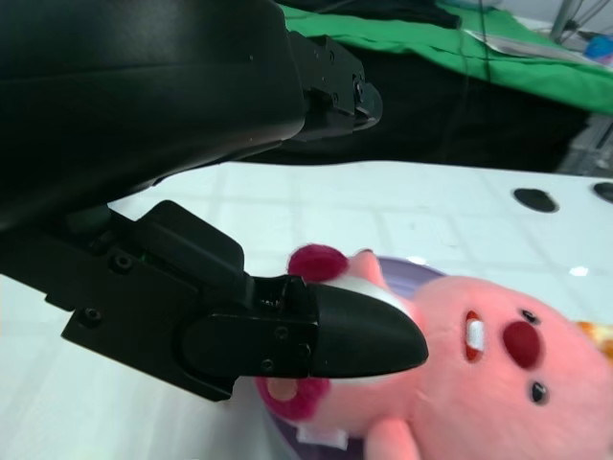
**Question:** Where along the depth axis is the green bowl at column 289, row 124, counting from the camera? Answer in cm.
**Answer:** I can't see the green bowl here.

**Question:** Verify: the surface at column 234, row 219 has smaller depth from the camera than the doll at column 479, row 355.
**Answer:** no

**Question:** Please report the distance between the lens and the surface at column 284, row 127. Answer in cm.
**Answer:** Maybe 8.5 cm.

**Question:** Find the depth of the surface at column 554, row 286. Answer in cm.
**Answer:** 37.9 cm from the camera.

